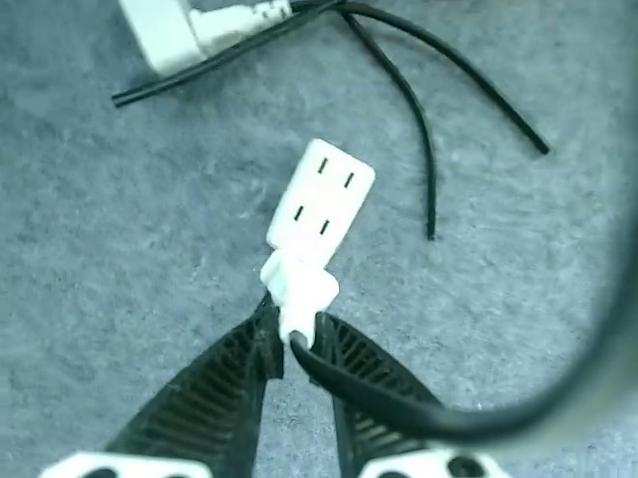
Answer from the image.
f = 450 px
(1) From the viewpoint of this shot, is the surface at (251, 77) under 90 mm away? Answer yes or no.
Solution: no
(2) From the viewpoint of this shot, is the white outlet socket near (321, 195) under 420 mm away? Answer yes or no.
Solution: yes
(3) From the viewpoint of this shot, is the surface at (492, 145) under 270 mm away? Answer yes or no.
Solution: yes
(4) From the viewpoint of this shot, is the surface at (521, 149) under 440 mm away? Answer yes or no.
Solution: yes
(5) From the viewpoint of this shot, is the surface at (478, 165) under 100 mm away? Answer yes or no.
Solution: no
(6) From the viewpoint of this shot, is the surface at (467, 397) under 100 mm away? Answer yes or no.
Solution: no
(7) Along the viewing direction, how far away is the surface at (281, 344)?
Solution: 120 mm
